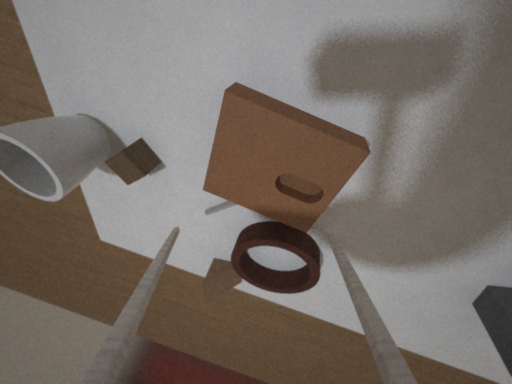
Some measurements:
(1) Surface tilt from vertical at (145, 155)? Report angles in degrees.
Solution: 0
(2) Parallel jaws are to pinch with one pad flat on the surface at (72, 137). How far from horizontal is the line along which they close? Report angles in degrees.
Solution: 9
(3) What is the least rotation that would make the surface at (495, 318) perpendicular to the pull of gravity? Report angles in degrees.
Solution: 90
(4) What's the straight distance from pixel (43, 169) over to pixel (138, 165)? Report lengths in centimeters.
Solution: 8.2
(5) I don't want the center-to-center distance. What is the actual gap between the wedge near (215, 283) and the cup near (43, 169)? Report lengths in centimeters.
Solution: 16.1
